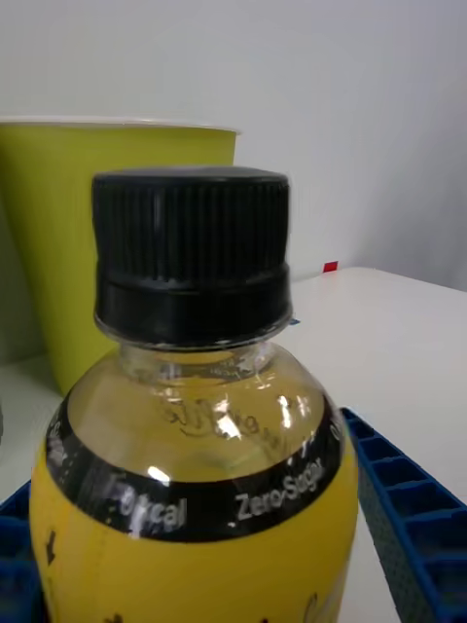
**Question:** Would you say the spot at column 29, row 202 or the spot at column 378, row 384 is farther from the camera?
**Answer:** The spot at column 378, row 384 is more distant.

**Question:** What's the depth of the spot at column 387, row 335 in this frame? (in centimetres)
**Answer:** Close to 48.6 centimetres.

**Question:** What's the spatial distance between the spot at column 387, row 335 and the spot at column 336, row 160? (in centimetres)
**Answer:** It's about 33.7 centimetres.

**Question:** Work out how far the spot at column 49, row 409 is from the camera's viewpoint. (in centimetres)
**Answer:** Depth: 33.8 centimetres.

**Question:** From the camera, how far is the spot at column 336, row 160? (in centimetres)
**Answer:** It's about 65.4 centimetres away.

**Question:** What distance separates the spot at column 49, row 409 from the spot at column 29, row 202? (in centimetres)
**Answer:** The distance is about 18.1 centimetres.

